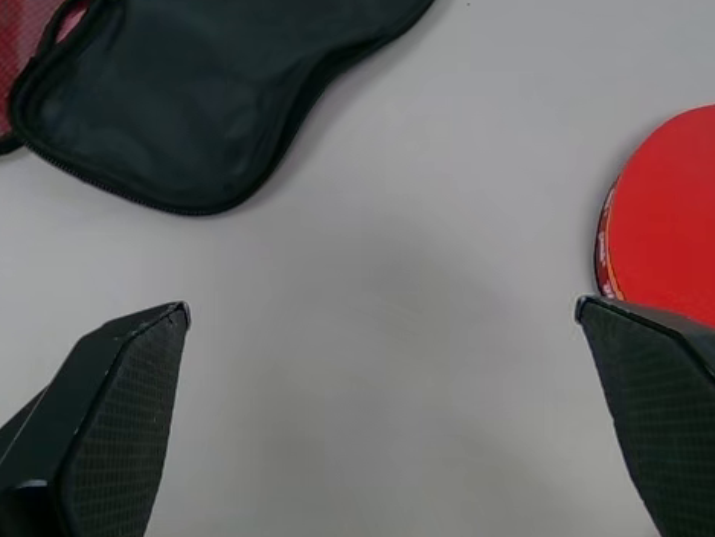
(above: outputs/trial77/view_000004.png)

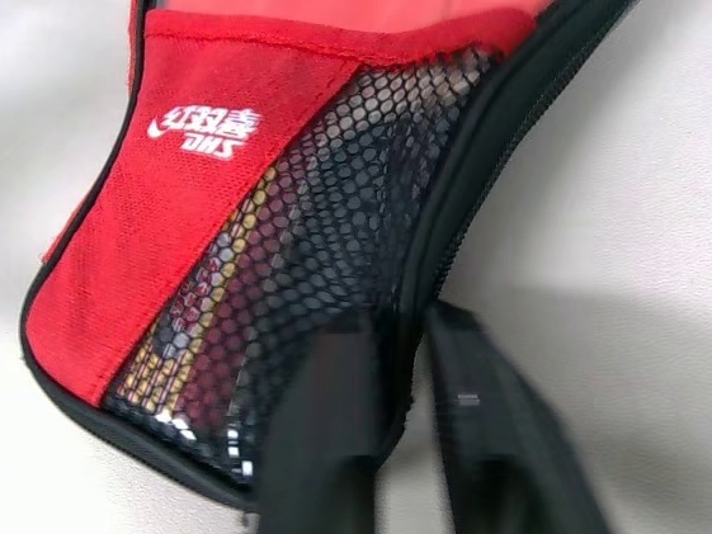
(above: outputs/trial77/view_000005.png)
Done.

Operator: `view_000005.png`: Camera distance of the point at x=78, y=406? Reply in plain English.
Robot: The camera's distance to the point at x=78, y=406 comes out to 4.2 in.
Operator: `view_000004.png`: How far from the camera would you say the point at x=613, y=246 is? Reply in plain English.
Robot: From where the picture was taken, the point at x=613, y=246 is about 9.4 in away.
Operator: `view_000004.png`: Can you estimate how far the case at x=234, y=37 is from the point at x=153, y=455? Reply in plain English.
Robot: The distance separating the point at x=153, y=455 and the case at x=234, y=37 is roughly 9.4 in.
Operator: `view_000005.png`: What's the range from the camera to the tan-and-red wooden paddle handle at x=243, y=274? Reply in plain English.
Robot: The tan-and-red wooden paddle handle at x=243, y=274 lies at roughly 4.1 in from the camera.
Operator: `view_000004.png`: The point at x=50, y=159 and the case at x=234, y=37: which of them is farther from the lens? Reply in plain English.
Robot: For the point at x=50, y=159 versus the case at x=234, y=37, the deeper object is the case at x=234, y=37.
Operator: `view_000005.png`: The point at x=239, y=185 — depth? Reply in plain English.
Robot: In camera coordinates, the point at x=239, y=185 has a depth of 4.4 in.
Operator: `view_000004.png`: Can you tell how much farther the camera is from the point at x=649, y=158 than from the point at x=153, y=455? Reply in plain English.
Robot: With the point at x=153, y=455 set to zero depth, the point at x=649, y=158 sits at 7.0 in.
